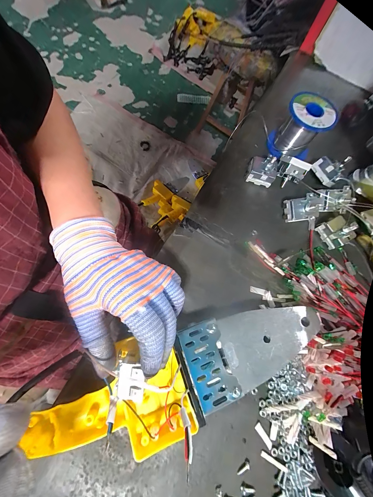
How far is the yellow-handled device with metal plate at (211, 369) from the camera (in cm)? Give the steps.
Edge pixels: (32, 458), (308, 307)
Real size ~ 31.2 cm
Size in pixels = sqrt((308 - 32)**2 + (458 - 307)**2) = 315 px
Focal length ~ 210 px
Distance from the camera = focal length * real size / size in pixels = 210 * 31.2 / 315 = 20.8 cm
